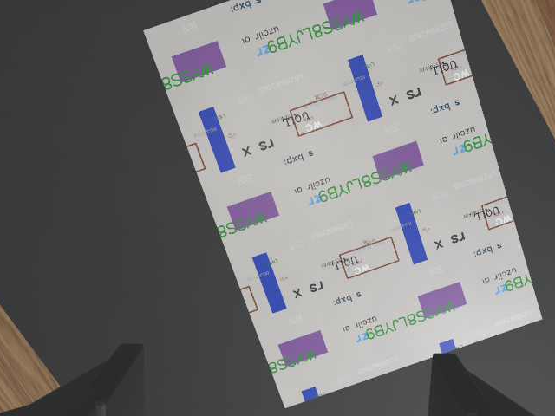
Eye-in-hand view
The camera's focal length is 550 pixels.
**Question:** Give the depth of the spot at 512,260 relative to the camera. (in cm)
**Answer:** 40.7cm

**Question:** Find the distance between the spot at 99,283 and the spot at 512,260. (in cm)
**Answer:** 30.8cm

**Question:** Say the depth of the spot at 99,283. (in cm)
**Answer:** 40.9cm

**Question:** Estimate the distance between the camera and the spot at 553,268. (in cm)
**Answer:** 40.8cm

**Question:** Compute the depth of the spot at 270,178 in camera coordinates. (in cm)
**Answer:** 39.8cm

